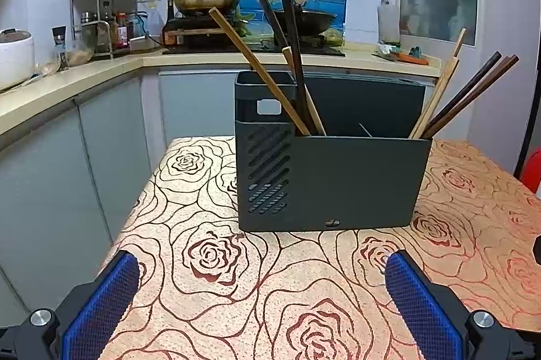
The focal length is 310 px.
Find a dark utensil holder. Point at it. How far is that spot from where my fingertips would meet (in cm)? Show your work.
Where the fingertips would meet: pixel (259, 249), depth ≈ 13.1 cm
Dark utensil holder: pixel (347, 179), depth ≈ 30.7 cm
Ahead = object depth − fingertip depth = 30.7 − 13.1 = 17.6 cm
Right of the fingertips ≈ 9.1 cm
Down from the fingertips ≈ -2.5 cm
Total distance = √(ahead² + right² + down²) = √(17.6² + 9.1² + (-2.5)²) = 20.0 cm
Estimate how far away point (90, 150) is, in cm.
80.2
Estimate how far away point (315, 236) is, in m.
0.33
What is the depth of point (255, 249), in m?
0.31
